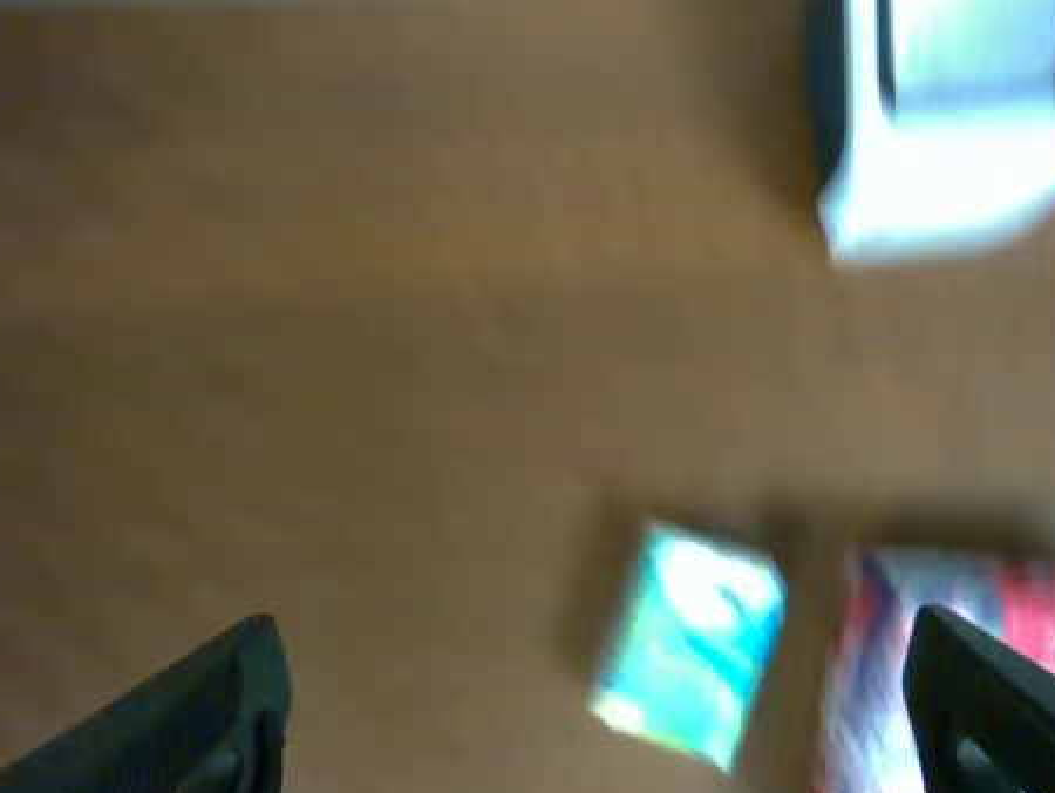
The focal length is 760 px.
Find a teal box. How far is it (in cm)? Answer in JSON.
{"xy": [702, 620], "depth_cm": 27.7}
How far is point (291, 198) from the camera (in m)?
0.309
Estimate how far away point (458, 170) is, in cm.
31.3
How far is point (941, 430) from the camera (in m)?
0.317
